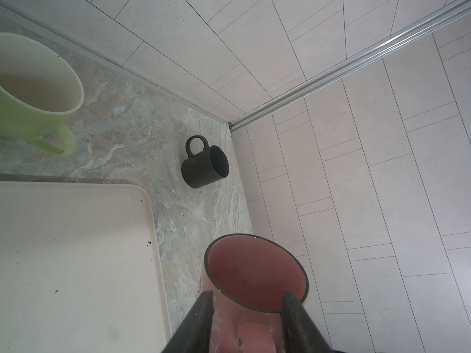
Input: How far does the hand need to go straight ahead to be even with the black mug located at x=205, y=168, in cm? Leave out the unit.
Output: 38.8
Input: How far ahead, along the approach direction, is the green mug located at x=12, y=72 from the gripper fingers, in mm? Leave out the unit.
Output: 205
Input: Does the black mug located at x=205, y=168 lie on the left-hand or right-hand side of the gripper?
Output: left
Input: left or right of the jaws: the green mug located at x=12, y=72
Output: left
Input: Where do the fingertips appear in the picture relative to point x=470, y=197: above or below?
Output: below
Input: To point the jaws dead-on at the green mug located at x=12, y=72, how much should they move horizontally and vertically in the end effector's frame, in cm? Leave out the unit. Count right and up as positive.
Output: -27.0, 9.8
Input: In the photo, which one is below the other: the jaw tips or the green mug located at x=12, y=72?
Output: the jaw tips
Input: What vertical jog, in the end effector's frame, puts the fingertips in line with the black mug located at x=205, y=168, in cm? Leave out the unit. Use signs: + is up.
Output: -8.8
